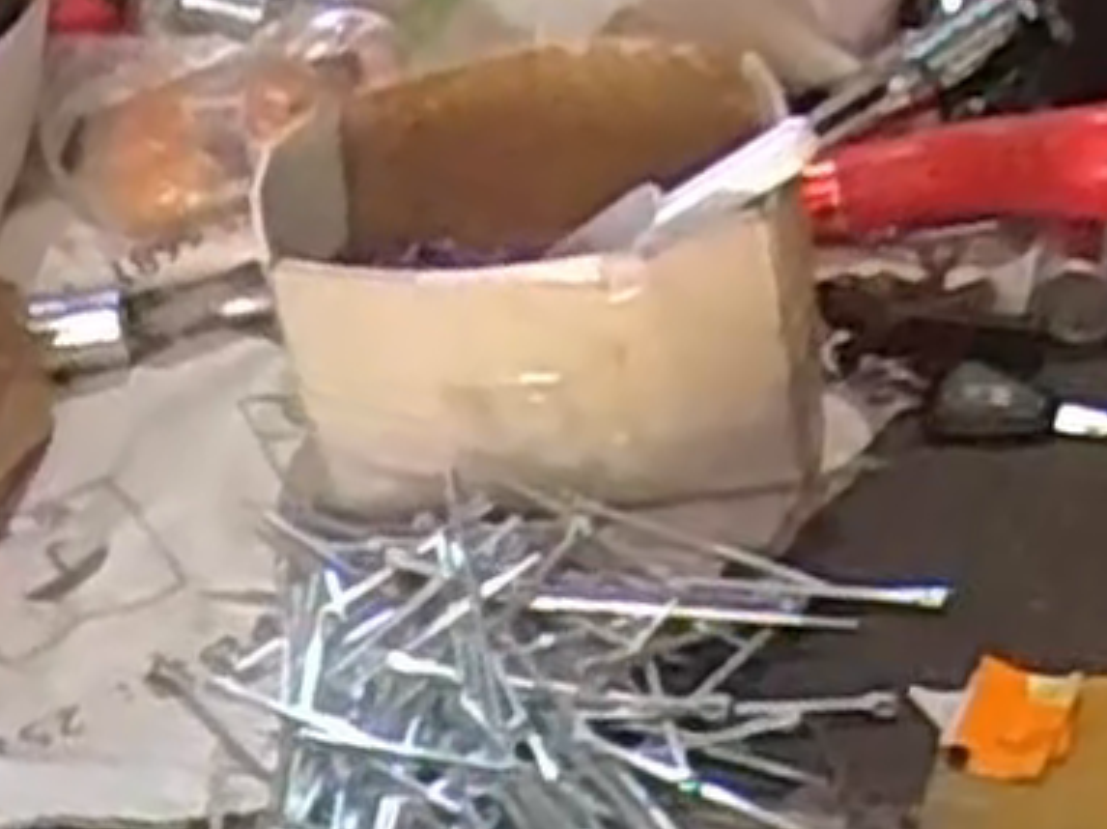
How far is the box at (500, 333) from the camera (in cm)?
67.7
